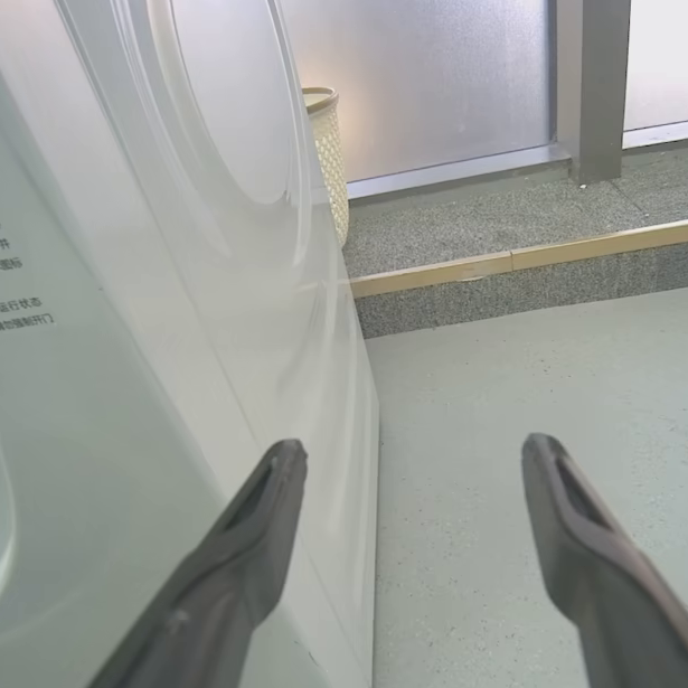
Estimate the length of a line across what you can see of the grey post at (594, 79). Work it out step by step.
Actual size ~ 12.6 cm
Endpoints: (555, 79), (625, 79)
Apparent size = 625 - 555 = 70 px
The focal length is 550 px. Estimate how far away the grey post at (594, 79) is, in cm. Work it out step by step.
Depth = focal length * actual size / apparent size = 550 * 12.6 / 70 = 99.0 cm
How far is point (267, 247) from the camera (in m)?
0.374
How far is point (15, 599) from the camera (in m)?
0.293
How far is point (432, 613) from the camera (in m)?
0.560
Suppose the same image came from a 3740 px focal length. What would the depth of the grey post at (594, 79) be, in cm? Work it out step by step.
Depth = focal length * actual size / apparent size = 3740 * 12.6 / 70 = 673.2 cm
